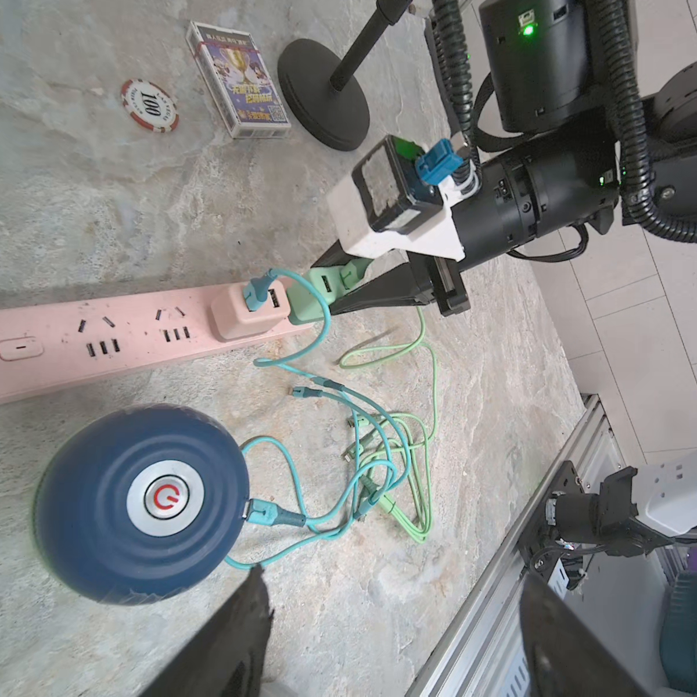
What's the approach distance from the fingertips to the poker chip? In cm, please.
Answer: 30.2 centimetres
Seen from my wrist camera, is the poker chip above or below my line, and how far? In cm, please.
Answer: 12.3 centimetres up
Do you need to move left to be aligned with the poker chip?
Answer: yes
